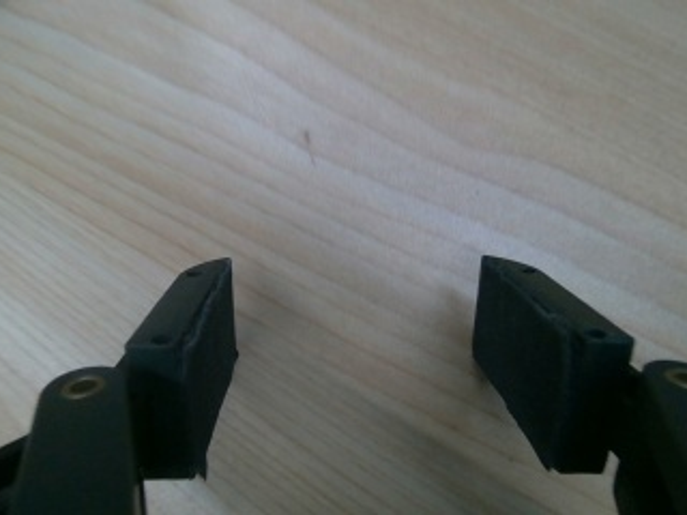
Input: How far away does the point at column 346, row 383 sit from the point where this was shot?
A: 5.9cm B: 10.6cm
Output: B
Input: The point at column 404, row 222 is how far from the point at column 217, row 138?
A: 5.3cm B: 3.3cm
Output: A
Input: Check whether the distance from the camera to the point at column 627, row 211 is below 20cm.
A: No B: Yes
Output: B
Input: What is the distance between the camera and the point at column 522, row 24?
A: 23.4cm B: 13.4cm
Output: B
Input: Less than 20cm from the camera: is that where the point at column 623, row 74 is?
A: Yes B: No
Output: A
